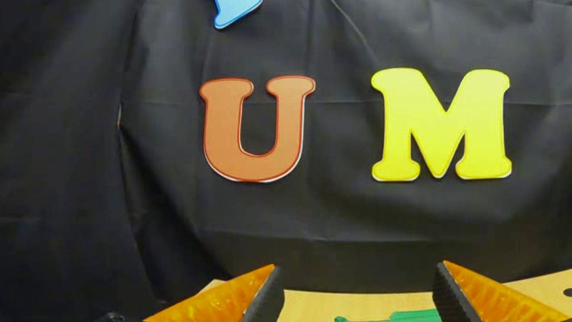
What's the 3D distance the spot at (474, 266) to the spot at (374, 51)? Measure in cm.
65.1 centimetres.

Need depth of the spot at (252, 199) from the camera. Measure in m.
0.734 metres.

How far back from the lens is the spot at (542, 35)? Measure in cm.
52.5 centimetres.

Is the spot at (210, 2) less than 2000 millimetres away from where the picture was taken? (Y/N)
Y.

